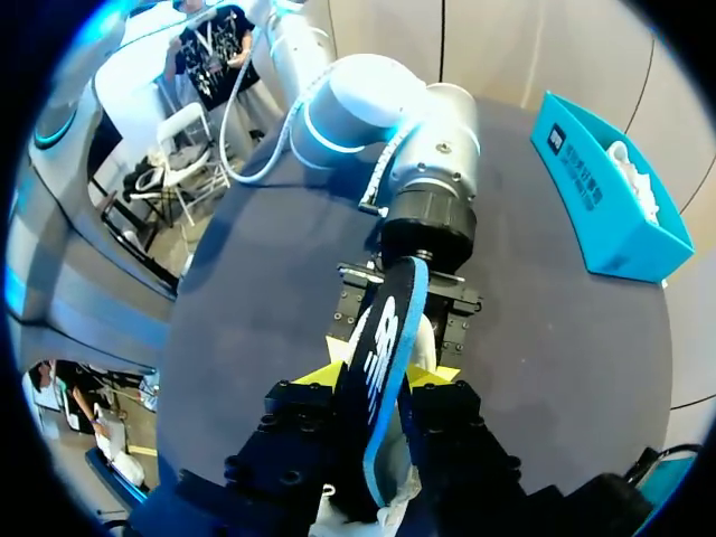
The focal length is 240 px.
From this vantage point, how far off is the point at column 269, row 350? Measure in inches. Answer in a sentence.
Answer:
From where the picture was taken, the point at column 269, row 350 is about 9.6 in away.
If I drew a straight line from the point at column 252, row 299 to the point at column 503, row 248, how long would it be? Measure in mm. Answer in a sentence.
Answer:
Between the point at column 252, row 299 and the point at column 503, row 248, the distance is 337 mm.
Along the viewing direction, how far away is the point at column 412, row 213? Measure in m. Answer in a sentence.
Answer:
In this image, the depth of the point at column 412, row 213 is roughly 0.143 m.
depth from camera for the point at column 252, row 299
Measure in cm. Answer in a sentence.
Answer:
The point at column 252, row 299 sits 27.4 cm from the camera.
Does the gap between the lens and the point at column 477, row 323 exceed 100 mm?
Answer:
Yes
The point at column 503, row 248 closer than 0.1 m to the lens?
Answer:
No
